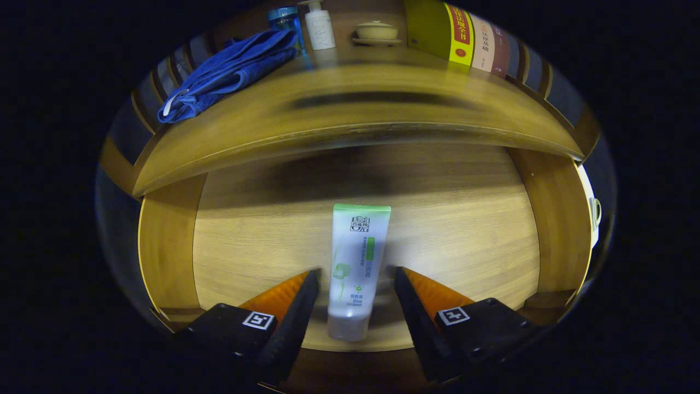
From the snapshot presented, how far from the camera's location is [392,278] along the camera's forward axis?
144mm

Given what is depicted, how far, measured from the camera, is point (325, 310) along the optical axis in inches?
5.26

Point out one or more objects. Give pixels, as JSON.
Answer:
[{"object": "crumpled blue towel", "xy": [229, 70]}, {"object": "pulled-out drawer", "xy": [471, 241]}, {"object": "white pump bottle", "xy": [319, 27]}, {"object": "blue-capped bottle", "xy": [284, 19]}, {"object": "small lidded beige dish", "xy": [376, 32]}]
